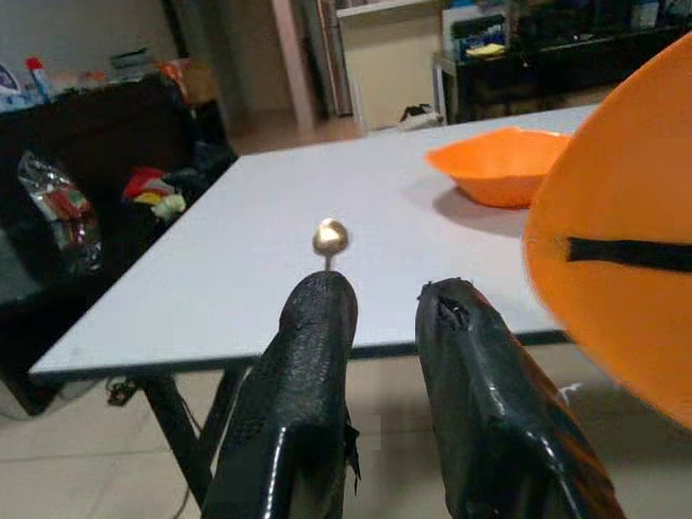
(1) How far from the camera would you say the point at (x=172, y=345) is?
(A) 0.380m
(B) 0.630m
Solution: A
(2) How far from the camera would you say the point at (x=20, y=409) is?
(A) 1.914m
(B) 1.175m
Solution: B
(3) How far from the camera would you say the point at (x=97, y=374) is?
(A) 1.120m
(B) 0.643m
(C) 0.369m
Solution: C
(4) How far from the camera would you say the point at (x=78, y=356) is?
(A) 0.572m
(B) 0.389m
Solution: B
(5) How far from the camera would you say the point at (x=45, y=209) is?
(A) 0.728m
(B) 2.806m
(C) 0.371m
(D) 1.430m
Solution: D
(6) How far from the camera would you say the point at (x=89, y=334) is?
(A) 0.287m
(B) 0.416m
Solution: B
(7) What is the distance between the camera and the point at (x=487, y=314)?
(A) 0.147m
(B) 0.076m
(C) 0.283m
(D) 0.039m
Solution: B
(8) What is the direct line distance between the point at (x=45, y=209) and the point at (x=487, y=314)?
(A) 0.553m
(B) 1.711m
(C) 3.011m
(D) 0.972m
Solution: B
